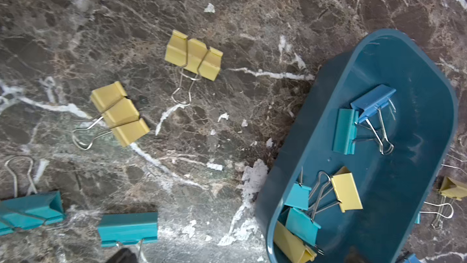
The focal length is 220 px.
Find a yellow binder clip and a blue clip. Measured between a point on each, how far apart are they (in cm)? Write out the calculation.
Yellow binder clip: at (118, 113), depth ≈ 19.1 cm
Blue clip: at (129, 228), depth ≈ 20.3 cm
Gap across the image ≈ 9.9 cm
Depth gap = 20.3 - 19.1 = 1.2 cm
Distance = √(gap across the image² + depth gap²) = √(9.9² + 1.2²) = 10.0 cm
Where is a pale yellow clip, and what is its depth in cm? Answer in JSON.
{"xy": [454, 189], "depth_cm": 33.4}
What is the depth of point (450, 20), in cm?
31.0
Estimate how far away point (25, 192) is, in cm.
19.1
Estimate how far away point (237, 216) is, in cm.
25.1
